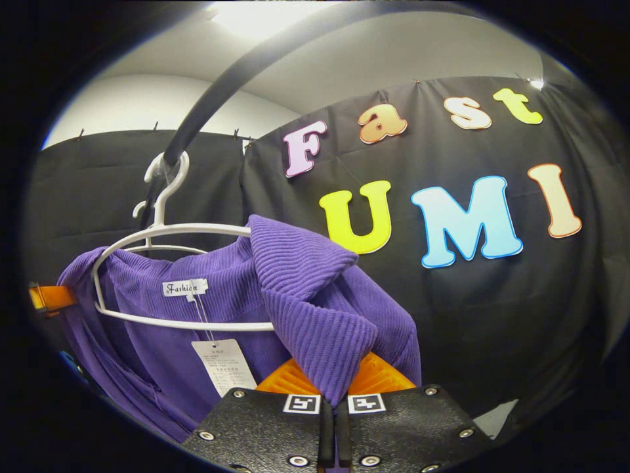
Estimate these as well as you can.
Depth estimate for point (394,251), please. Somewhere near 76.3 cm.
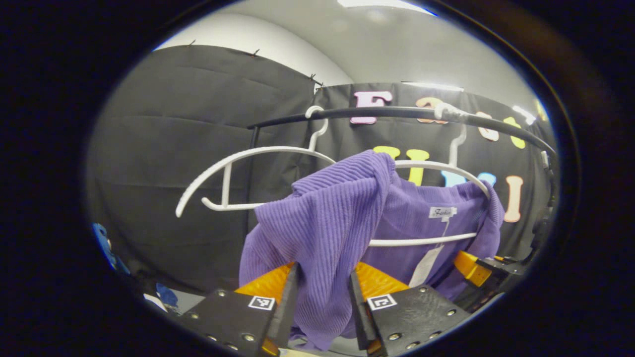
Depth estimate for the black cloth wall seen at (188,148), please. Somewhere near 62.7 cm.
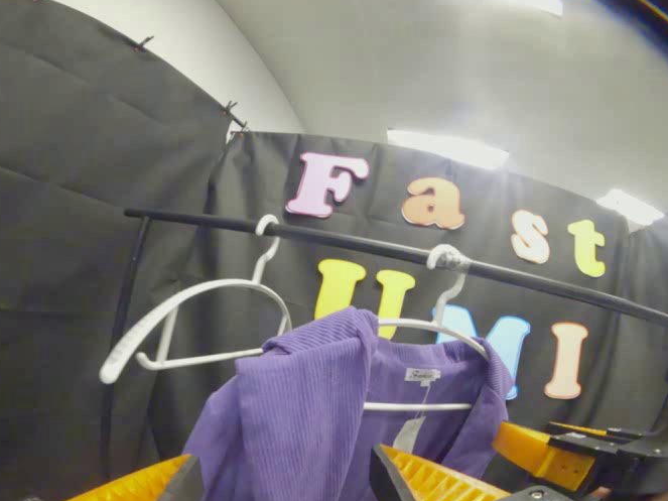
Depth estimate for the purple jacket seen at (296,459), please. Somewhere near 20.5 cm.
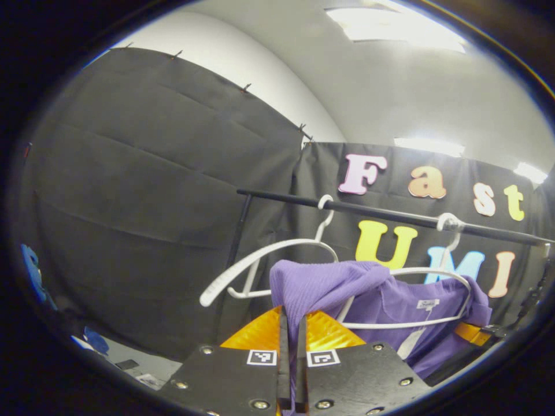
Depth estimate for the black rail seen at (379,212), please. Somewhere near 27.9 cm.
